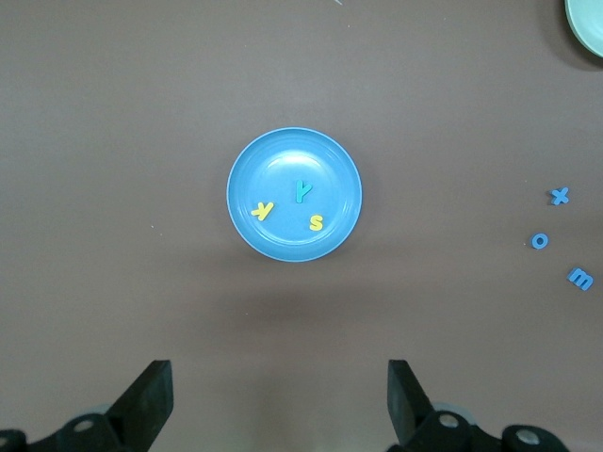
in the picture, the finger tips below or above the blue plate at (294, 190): below
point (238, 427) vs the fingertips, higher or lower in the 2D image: lower
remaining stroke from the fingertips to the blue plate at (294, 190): 39.8 centimeters
